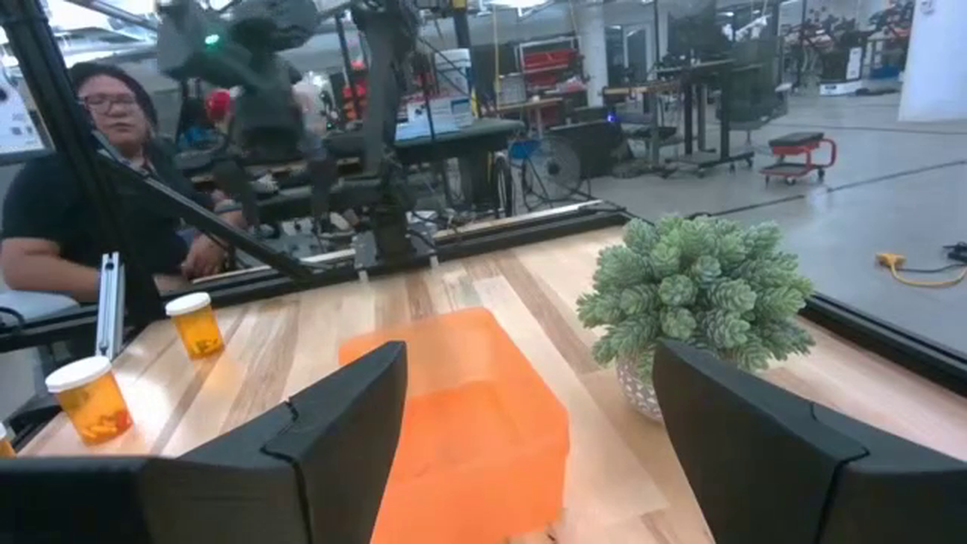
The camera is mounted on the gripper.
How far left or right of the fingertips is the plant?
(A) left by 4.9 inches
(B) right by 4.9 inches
B
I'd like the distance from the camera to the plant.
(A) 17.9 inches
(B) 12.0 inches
B
